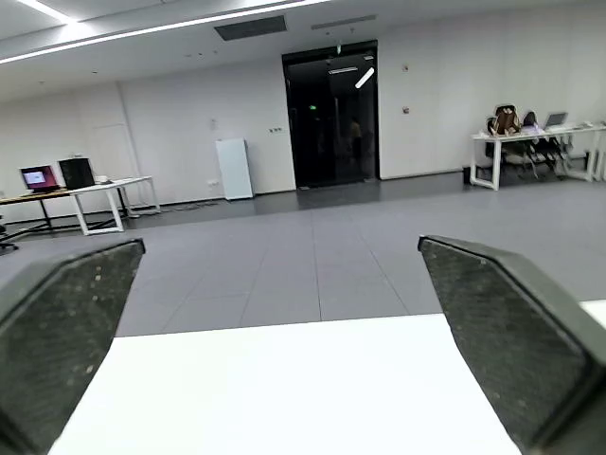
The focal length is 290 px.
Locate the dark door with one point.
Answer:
[331, 113]

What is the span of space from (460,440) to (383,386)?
97 millimetres

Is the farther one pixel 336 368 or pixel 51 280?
pixel 336 368

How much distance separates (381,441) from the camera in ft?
0.975

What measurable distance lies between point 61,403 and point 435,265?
10.1 centimetres

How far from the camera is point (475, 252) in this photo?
71mm

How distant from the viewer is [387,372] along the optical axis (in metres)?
0.388

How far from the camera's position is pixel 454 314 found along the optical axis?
0.264ft

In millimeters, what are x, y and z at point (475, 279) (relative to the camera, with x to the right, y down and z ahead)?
(43, 10, 71)

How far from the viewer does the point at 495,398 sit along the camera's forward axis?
6.8cm

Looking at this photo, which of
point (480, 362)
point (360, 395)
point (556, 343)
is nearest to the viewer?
point (556, 343)

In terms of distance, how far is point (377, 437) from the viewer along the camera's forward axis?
0.992ft

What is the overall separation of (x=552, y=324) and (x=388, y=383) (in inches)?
14.41

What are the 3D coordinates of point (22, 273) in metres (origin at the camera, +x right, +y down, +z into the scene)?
(-0.061, 0.007, 0.062)

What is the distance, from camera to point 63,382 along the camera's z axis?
6.2 cm

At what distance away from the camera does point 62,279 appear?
63mm

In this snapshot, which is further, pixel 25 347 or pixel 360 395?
pixel 360 395

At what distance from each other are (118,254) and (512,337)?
0.101 metres
